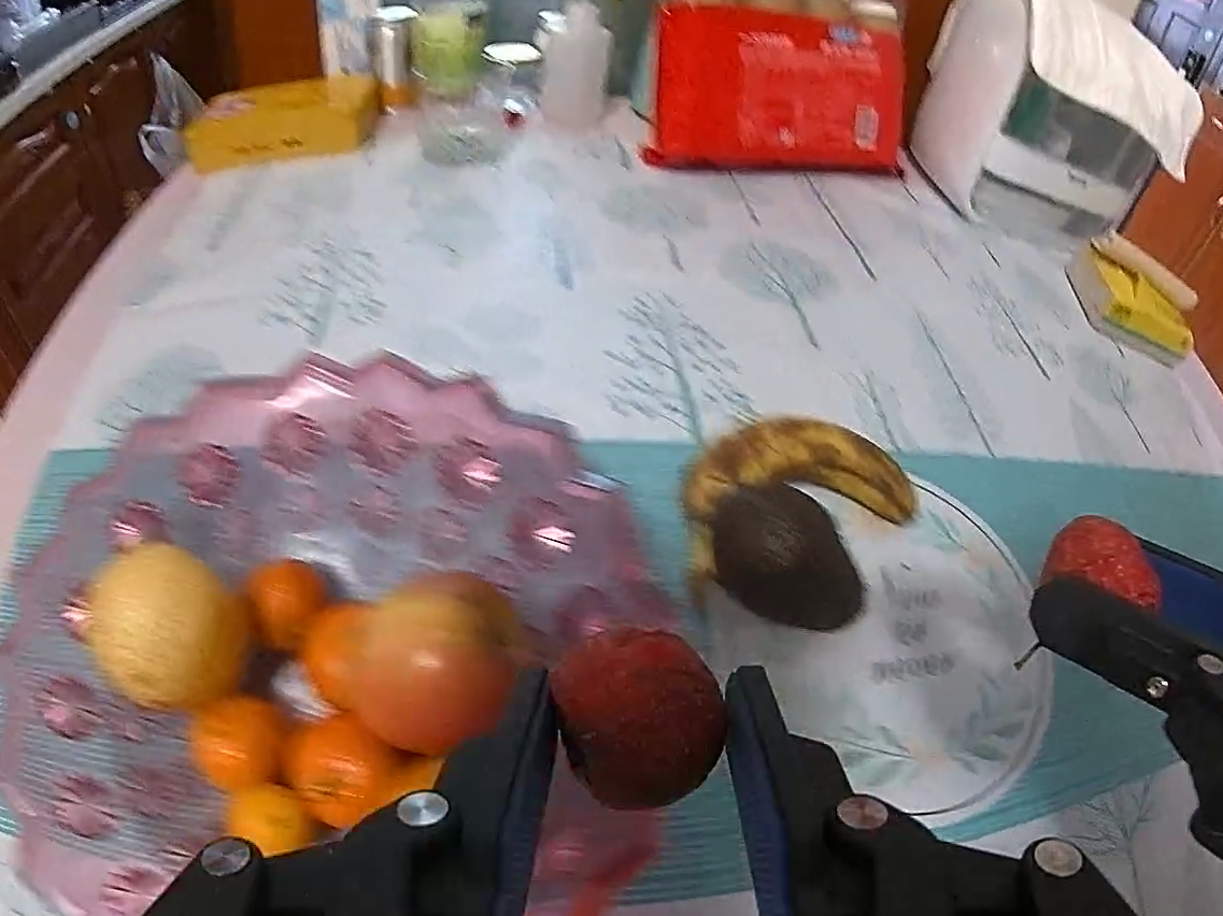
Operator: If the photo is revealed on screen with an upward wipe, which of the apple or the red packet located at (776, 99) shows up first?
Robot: the apple
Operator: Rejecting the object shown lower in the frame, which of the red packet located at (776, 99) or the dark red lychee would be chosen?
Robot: the red packet
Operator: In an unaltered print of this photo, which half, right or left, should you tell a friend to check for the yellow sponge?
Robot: right
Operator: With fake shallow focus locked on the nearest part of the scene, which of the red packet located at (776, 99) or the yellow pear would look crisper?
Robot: the yellow pear
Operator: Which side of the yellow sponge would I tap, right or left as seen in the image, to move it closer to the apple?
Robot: right
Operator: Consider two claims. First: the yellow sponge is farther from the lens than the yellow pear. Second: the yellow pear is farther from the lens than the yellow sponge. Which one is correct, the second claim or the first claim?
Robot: the first claim
